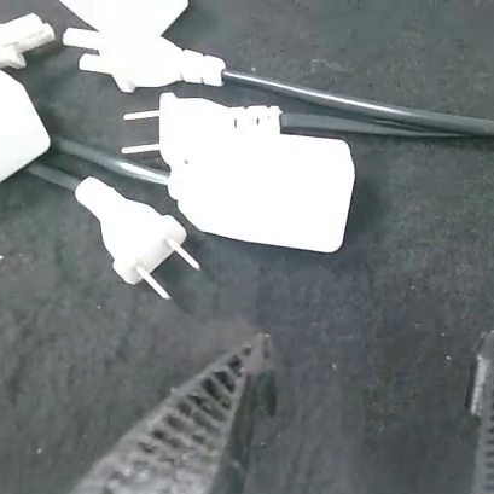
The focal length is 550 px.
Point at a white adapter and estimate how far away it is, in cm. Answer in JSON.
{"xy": [262, 186], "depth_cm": 16.4}
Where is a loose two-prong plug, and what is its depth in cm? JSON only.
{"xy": [128, 236], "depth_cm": 17.3}
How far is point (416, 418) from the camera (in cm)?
15.8
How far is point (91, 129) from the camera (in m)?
0.196
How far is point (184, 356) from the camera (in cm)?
17.1
